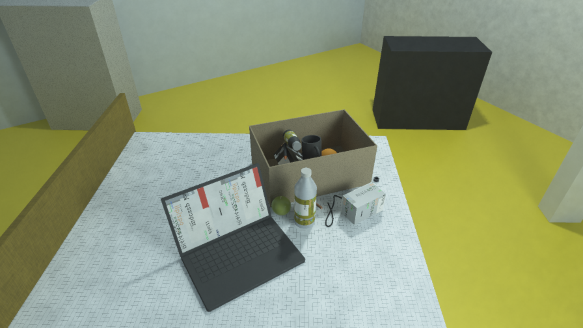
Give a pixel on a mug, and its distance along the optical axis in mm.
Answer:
(311, 148), 1302 mm

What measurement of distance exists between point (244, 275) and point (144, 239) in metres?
0.35

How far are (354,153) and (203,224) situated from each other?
1.762 ft

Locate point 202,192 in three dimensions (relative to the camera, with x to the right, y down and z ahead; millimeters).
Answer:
(-257, 84, 1094)

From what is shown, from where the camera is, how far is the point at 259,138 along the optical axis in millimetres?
1413

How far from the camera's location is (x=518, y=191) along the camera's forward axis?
2554mm

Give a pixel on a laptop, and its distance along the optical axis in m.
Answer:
(229,236), 1.159 m

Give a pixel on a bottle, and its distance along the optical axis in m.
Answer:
(292, 140), 1.311 m

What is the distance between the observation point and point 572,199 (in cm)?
220.9

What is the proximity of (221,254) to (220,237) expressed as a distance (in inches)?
2.44

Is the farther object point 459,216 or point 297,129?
point 459,216

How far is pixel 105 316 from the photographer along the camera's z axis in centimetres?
96.2

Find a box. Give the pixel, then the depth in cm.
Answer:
[362, 203], 118.5 cm

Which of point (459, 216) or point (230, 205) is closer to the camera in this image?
point (230, 205)

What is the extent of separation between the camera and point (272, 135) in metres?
1.42

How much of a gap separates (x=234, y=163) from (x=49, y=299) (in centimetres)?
72.4

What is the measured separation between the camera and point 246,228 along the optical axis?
1184mm

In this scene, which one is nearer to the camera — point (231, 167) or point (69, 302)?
point (69, 302)

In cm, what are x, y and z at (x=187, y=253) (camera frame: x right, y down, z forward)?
(-30.4, 26.2, 110.6)

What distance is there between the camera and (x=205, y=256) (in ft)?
3.60

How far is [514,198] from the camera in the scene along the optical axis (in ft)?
8.21
